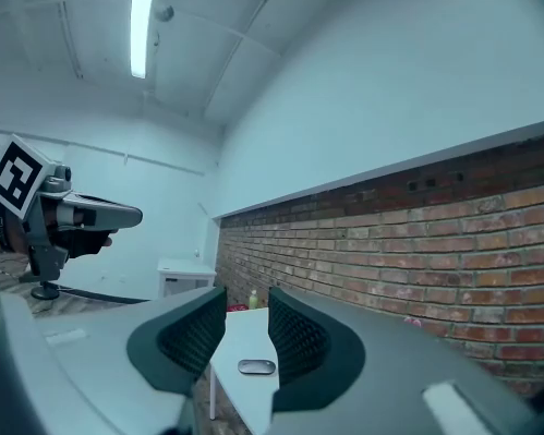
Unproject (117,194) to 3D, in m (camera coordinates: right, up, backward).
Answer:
(-2.114, 0.291, -1.670)

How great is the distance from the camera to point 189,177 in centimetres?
229.7

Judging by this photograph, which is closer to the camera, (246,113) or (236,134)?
(246,113)

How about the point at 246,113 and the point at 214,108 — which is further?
the point at 214,108

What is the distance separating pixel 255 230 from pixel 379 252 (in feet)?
3.513

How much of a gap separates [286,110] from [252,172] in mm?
606

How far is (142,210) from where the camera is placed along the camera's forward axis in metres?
1.874

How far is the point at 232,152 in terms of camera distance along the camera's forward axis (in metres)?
2.051

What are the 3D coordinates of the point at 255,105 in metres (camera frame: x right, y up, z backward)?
(-0.162, 1.304, -1.665)

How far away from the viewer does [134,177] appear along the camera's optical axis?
1.820 meters

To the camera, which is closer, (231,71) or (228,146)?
(231,71)

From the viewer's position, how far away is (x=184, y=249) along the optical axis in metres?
2.188

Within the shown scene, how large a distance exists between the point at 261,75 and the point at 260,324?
247.0cm

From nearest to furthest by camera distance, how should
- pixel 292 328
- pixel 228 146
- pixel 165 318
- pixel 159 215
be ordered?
1. pixel 165 318
2. pixel 292 328
3. pixel 159 215
4. pixel 228 146

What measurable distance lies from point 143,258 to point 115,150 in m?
1.638

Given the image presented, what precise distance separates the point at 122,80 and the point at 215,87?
156.3 centimetres

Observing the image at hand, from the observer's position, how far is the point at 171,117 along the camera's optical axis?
212.3cm

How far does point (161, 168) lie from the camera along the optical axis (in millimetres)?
2056

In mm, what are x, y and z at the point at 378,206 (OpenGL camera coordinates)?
(482, 44, -687)

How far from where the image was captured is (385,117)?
0.544 meters

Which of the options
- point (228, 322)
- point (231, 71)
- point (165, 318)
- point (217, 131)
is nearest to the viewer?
point (165, 318)

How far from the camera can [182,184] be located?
223.3 centimetres

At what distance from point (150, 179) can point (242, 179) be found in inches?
58.89
